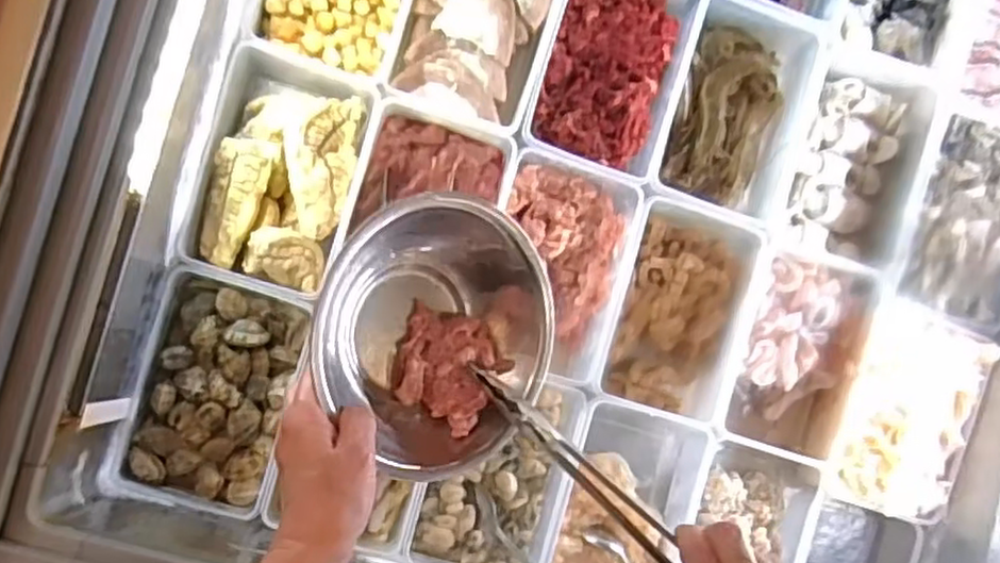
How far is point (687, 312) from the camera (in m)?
0.658
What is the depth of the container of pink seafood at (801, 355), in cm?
73.3
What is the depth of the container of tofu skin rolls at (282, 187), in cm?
63.4
